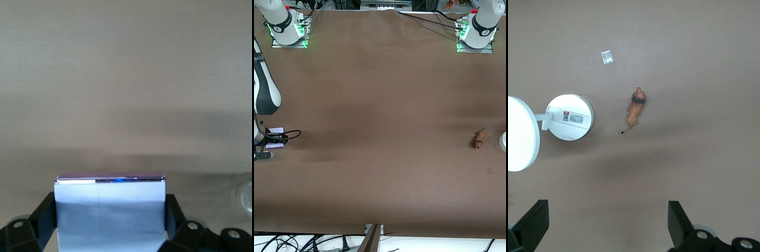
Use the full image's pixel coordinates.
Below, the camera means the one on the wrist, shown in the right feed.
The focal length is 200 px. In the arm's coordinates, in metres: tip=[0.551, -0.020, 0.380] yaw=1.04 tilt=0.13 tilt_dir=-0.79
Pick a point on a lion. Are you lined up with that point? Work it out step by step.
Lion: at (635, 108)
Where the gripper would land: (622, 121)
Offset right in the picture ≈ 0.032 m
Offset up in the picture ≈ 0.038 m
Picture right, in the arm's axes = (cos(yaw), sin(yaw)) = (cos(1.04), sin(1.04)) = (0.506, 0.862)
Picture up, in the arm's axes = (-sin(yaw), cos(yaw)) = (-0.862, 0.506)
Move = offset right × picture right + offset up × picture up = 0.032 × (0.506, 0.862) + 0.038 × (-0.862, 0.506) = (-0.017, 0.047) m
Target = tip + move = (0.551, -0.020) + (-0.017, 0.047) = (0.534, 0.027) m
Length of the move = √((-0.017)² + 0.047²) = 0.050 m
Lined up (within 0.02 m)? 0.050 ≥ 0.02, so no
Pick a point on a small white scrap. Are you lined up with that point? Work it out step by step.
Small white scrap: at (606, 58)
Where the gripper would land: (622, 121)
Offset right in the picture ≈ -0.037 m
Offset up in the picture ≈ 0.162 m
Picture right, in the arm's axes = (cos(yaw), sin(yaw)) = (cos(1.04), sin(1.04)) = (0.506, 0.862)
Picture up, in the arm's axes = (-sin(yaw), cos(yaw)) = (-0.862, 0.506)
Move = offset right × picture right + offset up × picture up = -0.037 × (0.506, 0.862) + 0.162 × (-0.862, 0.506) = (-0.158, 0.050) m
Target = tip + move = (0.551, -0.020) + (-0.158, 0.050) = (0.393, 0.030) m
Length of the move = √((-0.158)² + 0.050²) = 0.166 m
Lined up (within 0.02 m)? 0.166 ≥ 0.02, so no
